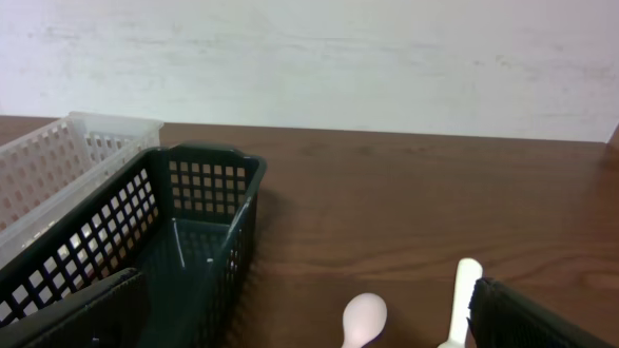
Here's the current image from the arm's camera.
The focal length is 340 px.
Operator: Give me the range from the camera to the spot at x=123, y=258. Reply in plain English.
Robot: 12.0 inches.
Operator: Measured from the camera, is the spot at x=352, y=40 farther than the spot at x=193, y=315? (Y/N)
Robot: Y
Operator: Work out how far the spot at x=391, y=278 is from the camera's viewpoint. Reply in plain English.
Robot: It's roughly 12.7 inches from the lens.
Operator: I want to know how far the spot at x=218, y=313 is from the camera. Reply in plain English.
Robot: I'd estimate 9.5 inches.
